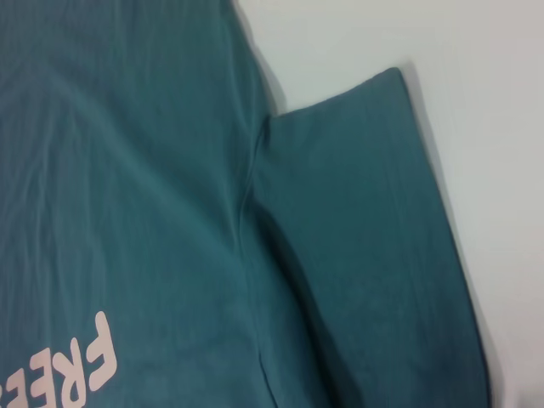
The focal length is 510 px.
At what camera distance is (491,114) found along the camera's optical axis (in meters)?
0.21

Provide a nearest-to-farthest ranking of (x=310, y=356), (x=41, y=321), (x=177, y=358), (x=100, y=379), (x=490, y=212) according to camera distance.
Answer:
1. (x=490, y=212)
2. (x=310, y=356)
3. (x=177, y=358)
4. (x=100, y=379)
5. (x=41, y=321)

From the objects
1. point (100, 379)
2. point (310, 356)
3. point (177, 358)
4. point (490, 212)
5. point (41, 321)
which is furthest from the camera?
point (41, 321)

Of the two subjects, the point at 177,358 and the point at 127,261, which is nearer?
the point at 177,358

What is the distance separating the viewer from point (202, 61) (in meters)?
0.34

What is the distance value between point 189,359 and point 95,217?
145 mm

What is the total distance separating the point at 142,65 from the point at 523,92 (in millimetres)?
267

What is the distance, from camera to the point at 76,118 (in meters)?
0.43

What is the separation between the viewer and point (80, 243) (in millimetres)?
389

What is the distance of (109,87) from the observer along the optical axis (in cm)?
40.1

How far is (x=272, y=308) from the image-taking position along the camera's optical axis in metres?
0.25

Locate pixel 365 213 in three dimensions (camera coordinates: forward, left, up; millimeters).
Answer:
(238, -41, -4)

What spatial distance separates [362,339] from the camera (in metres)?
0.23

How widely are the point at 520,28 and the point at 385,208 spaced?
3.59 inches

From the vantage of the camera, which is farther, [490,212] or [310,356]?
[310,356]

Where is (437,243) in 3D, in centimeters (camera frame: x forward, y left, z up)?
(21.5, -6.7, -1.6)

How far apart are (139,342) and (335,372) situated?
14.6 cm

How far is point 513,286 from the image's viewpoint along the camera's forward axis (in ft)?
0.64

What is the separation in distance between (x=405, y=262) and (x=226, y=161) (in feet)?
0.42

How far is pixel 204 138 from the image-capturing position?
31.9cm

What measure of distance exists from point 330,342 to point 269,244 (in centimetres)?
5.9

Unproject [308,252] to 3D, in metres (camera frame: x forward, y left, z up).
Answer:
(0.253, -0.015, -0.023)

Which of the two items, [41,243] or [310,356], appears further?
[41,243]
